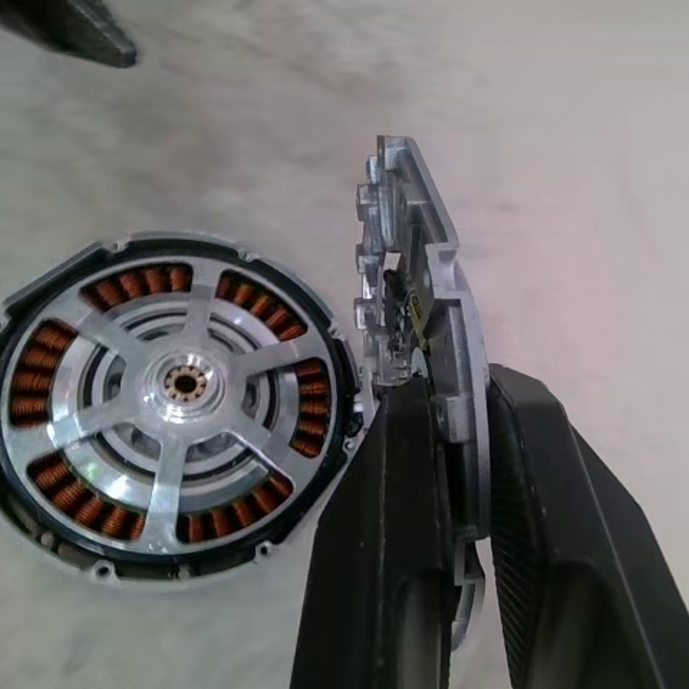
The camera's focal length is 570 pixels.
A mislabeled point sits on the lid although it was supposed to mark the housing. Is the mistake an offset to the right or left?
right
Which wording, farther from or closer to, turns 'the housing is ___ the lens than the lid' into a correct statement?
farther from
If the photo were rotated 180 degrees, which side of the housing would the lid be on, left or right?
left
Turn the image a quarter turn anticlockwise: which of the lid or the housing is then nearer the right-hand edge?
the housing
